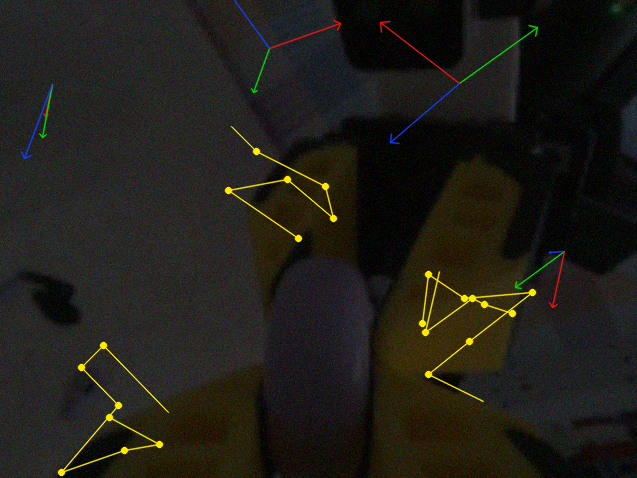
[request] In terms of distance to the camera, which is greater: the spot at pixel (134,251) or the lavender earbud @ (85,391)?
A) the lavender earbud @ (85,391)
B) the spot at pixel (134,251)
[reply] B
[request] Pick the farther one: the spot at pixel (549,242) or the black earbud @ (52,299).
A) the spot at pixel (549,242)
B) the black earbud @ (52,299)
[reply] B
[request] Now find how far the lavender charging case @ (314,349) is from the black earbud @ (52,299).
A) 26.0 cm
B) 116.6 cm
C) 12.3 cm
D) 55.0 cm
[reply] A
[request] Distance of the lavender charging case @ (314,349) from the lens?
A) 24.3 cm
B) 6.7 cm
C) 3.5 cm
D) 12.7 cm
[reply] B
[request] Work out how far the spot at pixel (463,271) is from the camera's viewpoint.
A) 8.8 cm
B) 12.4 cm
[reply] A
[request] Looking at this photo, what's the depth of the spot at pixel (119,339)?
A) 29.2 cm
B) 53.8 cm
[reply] A
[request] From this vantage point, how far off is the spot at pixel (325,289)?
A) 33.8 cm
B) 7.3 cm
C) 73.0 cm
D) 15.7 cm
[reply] B
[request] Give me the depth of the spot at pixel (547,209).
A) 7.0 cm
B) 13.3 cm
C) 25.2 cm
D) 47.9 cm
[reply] B
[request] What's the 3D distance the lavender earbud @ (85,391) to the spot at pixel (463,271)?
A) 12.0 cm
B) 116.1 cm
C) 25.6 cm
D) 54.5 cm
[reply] C
